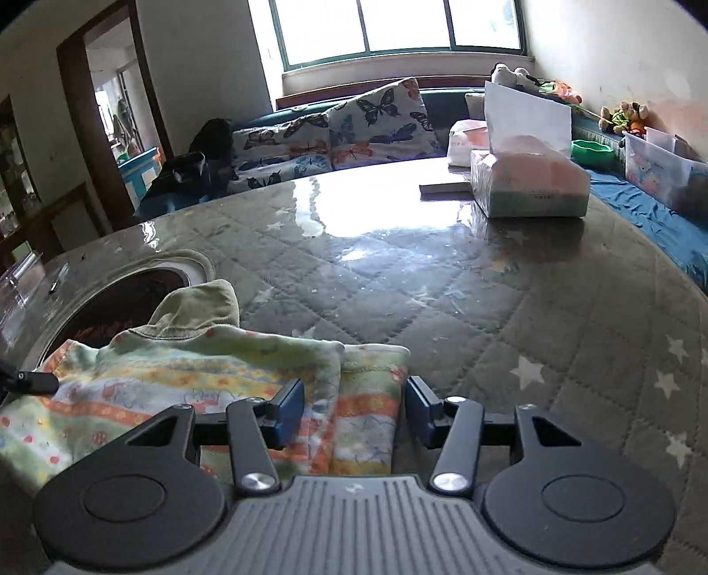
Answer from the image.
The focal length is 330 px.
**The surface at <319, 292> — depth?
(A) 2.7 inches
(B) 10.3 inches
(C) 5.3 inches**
B

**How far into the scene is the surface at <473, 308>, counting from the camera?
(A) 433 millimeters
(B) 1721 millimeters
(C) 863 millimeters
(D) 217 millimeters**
D

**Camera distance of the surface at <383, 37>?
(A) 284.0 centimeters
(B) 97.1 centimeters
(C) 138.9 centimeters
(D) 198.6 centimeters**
D

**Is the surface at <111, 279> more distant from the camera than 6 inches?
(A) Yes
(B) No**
A

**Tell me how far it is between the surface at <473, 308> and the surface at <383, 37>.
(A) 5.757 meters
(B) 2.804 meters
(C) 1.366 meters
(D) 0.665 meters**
B

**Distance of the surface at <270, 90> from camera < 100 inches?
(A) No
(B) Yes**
B

